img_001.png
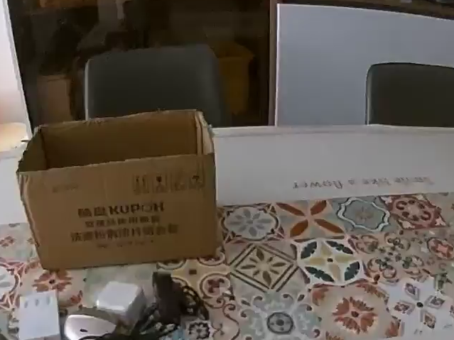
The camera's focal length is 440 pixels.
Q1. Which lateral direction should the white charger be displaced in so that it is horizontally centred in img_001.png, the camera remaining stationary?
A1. right

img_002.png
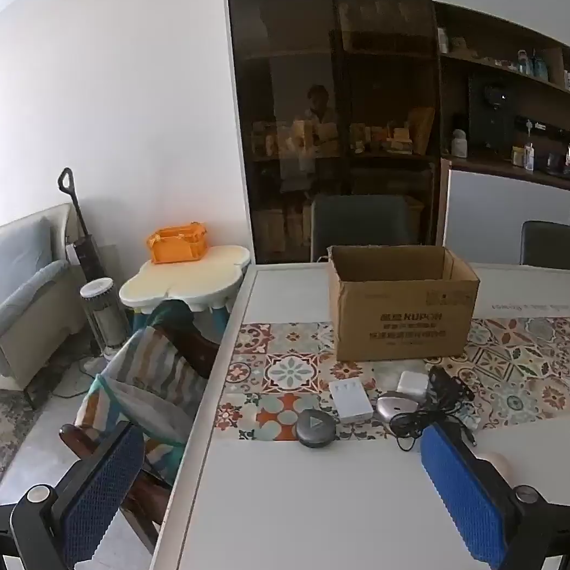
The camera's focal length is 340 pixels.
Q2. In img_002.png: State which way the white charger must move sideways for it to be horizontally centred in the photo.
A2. left

